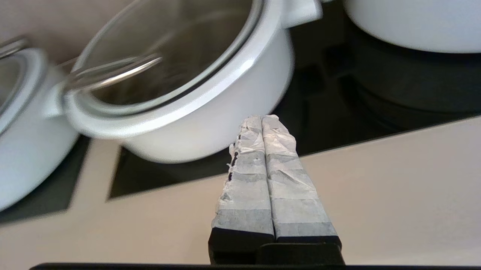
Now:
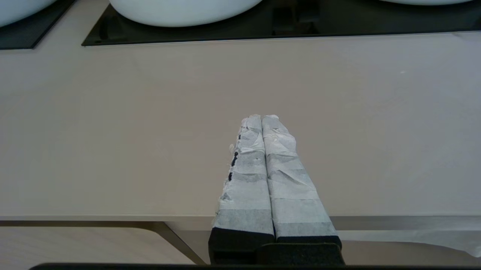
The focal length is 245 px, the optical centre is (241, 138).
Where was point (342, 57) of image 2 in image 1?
[414, 172]
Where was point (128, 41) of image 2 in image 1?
[148, 183]
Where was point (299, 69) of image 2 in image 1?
[358, 205]
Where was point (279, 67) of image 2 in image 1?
[329, 205]
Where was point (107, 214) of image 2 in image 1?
out of view
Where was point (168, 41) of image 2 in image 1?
[189, 177]
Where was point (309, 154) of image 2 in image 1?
out of view
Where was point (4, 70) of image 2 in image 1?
[44, 243]
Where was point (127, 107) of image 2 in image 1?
out of view
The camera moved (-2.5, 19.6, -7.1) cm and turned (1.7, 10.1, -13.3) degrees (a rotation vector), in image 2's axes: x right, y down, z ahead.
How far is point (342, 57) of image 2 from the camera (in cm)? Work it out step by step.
Same point in image 1: (414, 172)
Lens distortion: small
Without the rotation = (414, 172) rotated by (-1.7, -10.1, 13.3) degrees = (345, 207)
Parallax in y = 207 − 57 = 150 px
Pixels from centre = 207 − 138 = 69 px
Depth = (focal length × move down − pixels from centre × move ahead) ÷ parallax = (245 × 19.6 − 69 × (-7.1)) ÷ 150 = (4802 − (-489.9)) ÷ 150 = 5291.9 ÷ 150 = 35.3 cm
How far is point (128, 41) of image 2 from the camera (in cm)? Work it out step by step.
Same point in image 1: (148, 183)
Lens distortion: small
Without the rotation = (148, 183) rotated by (-1.7, -10.1, 13.3) degrees = (84, 165)
Parallax in y = 165 − 41 = 124 px
Pixels from centre = 165 − 138 = 27 px
Depth = (focal length × move down − pixels from centre × move ahead) ÷ parallax = (245 × 19.6 − 27 × (-7.1)) ÷ 124 = (4802 − (-191.7)) ÷ 124 = 4993.7 ÷ 124 = 40.3 cm
